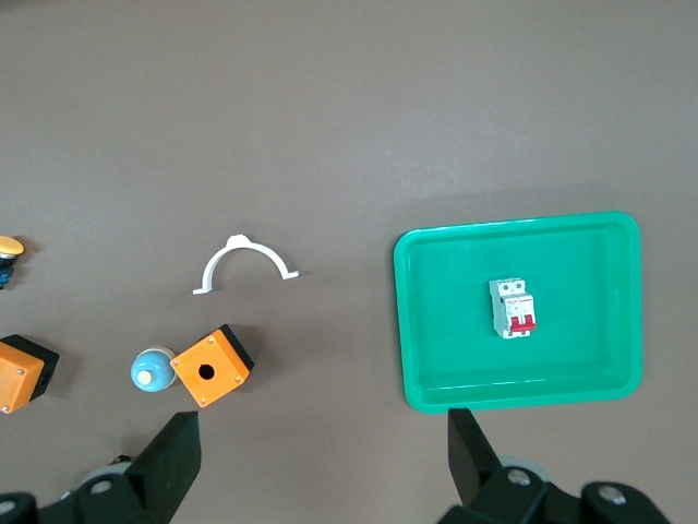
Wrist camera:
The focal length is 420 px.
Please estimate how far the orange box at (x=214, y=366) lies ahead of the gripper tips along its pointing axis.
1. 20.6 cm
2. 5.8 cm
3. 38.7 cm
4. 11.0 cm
3
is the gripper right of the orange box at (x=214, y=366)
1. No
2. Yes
2
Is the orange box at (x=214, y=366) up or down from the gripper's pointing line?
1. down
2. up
1
